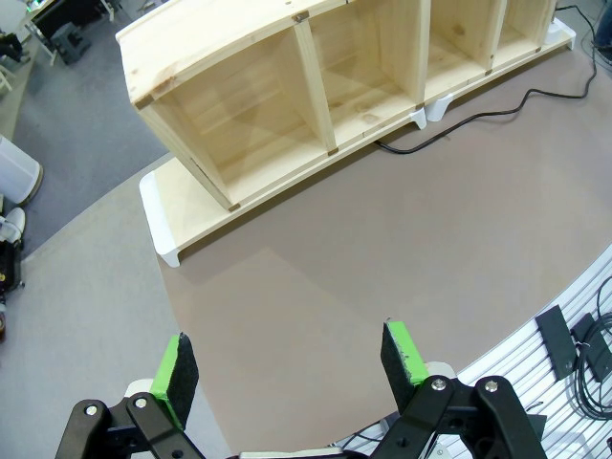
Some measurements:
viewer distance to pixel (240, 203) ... 57.0 cm.
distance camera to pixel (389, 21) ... 47.7 cm.
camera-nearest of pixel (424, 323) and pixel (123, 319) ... Pixel (424, 323).
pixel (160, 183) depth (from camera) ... 63.7 cm.
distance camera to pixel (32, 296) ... 171.1 cm.
